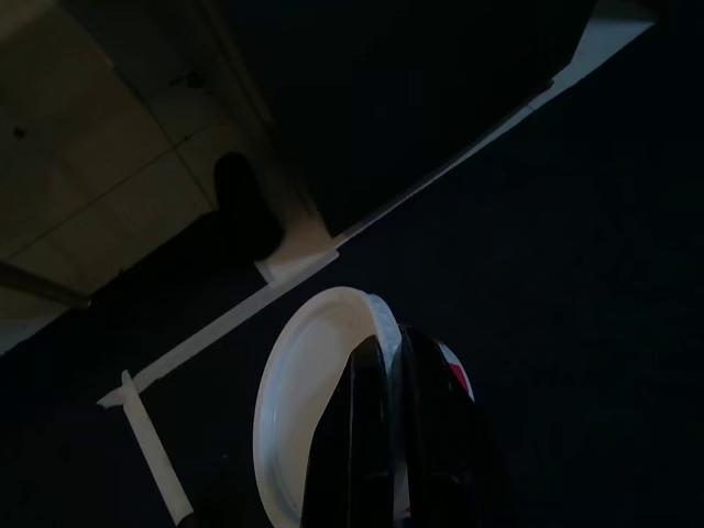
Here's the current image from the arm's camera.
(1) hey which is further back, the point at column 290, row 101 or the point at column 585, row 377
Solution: point at column 585, row 377
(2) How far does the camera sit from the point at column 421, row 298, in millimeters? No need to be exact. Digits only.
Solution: 703
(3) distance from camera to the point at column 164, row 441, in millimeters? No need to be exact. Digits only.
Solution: 690
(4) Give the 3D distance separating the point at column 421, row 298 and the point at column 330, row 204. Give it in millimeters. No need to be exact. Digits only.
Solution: 212
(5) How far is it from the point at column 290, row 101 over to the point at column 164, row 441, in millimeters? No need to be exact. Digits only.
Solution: 563
